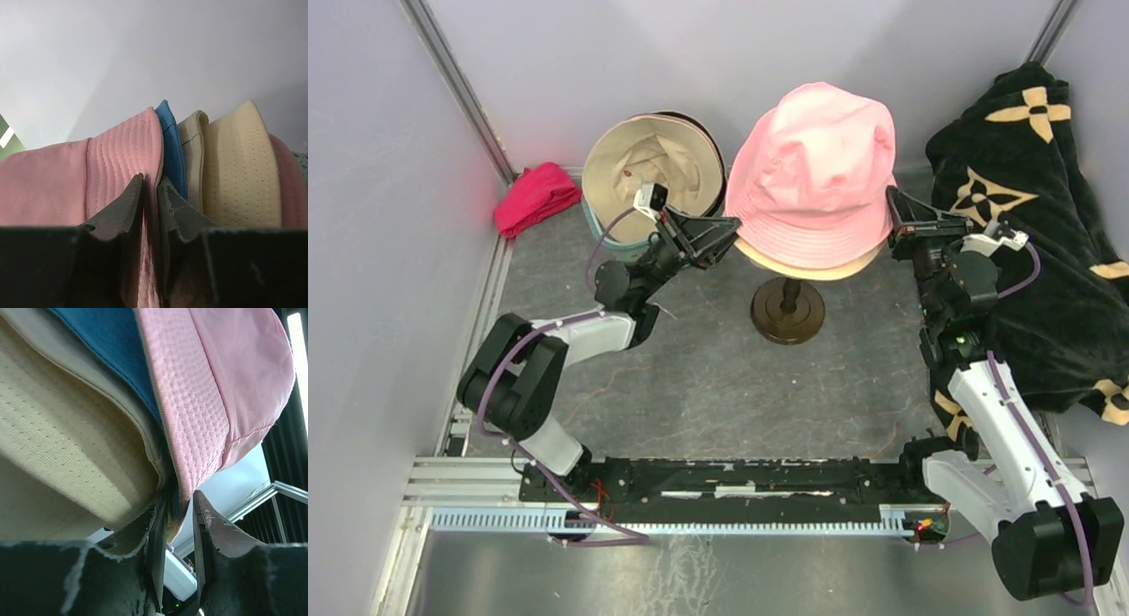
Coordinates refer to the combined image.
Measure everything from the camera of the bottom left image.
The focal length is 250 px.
Q1. How far would the fingers have to move in a straight line to touch the blue hat at [112, 346] in mm? Return JSON.
A1. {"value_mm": 85}

Q2. Is the textured cream hat at [45, 436] inside 100 mm of the manipulator's finger tips? Return JSON.
A2. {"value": true}

